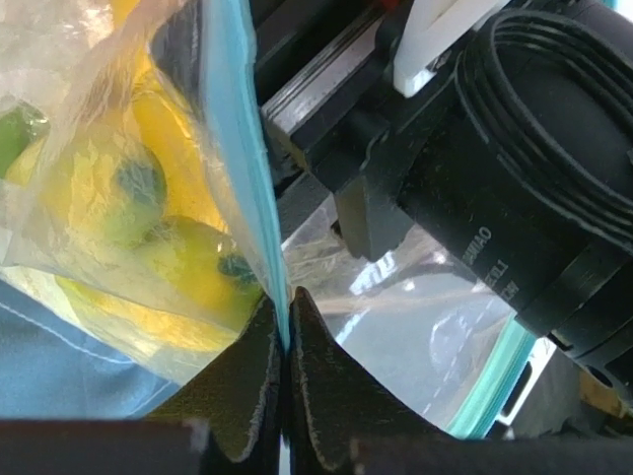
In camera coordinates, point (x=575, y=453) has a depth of 0.034m.
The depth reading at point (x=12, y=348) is 0.215m.
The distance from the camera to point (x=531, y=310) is 0.137m.
